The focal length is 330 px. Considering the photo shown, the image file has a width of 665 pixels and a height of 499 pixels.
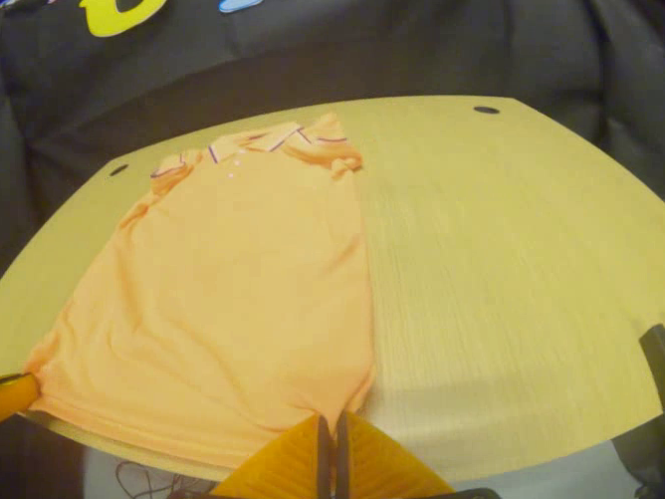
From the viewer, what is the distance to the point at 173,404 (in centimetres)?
17.3

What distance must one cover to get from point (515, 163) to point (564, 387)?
12.92 inches

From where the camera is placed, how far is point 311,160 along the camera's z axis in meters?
0.408

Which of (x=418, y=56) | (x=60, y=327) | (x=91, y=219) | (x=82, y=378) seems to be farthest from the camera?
(x=418, y=56)

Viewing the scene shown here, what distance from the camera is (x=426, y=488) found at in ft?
0.229

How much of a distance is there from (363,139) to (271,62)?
1.292 feet

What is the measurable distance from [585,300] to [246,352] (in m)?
0.267

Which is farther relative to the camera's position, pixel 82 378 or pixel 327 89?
pixel 327 89

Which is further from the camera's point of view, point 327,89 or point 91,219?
point 327,89

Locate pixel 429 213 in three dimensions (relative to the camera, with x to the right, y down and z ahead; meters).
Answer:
(0.095, -0.041, 0.301)

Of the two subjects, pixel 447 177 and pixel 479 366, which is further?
pixel 447 177

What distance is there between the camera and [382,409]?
0.164 metres

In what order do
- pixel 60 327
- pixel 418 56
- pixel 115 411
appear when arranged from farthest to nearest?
pixel 418 56 > pixel 60 327 > pixel 115 411

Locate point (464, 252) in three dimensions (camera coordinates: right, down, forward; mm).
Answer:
(111, 1, 253)

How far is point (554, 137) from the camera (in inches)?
16.51

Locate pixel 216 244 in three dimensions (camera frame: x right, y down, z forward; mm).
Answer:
(-119, -8, 312)

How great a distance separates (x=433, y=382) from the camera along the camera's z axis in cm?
17.2

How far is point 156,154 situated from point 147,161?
39 mm

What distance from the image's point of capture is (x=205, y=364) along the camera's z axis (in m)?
0.200

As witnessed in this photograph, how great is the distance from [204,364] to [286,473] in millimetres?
140

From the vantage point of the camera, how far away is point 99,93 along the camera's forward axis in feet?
2.024

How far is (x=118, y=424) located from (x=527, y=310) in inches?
12.41

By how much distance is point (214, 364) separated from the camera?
199 mm
